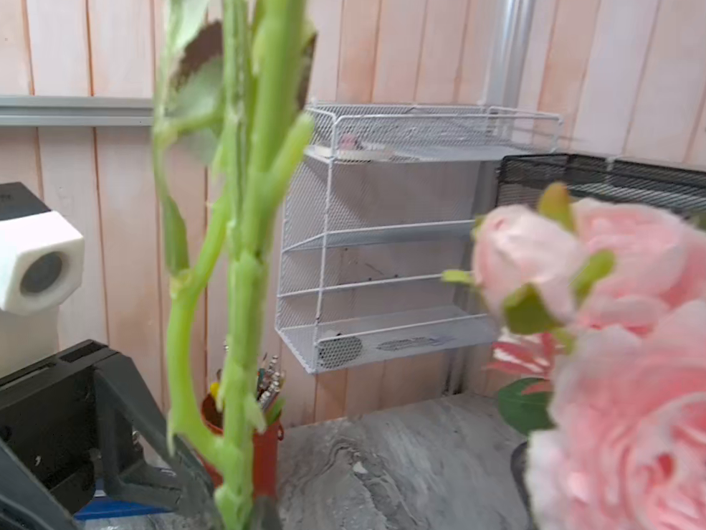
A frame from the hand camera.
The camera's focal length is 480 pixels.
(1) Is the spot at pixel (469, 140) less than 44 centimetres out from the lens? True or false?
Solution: false
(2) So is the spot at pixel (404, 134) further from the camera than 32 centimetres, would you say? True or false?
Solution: true
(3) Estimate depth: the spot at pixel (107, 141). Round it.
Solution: 53 centimetres
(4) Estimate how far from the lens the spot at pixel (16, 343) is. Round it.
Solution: 19 centimetres
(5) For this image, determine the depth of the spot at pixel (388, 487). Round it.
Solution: 65 centimetres
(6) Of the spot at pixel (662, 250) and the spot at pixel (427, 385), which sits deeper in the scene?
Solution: the spot at pixel (427, 385)
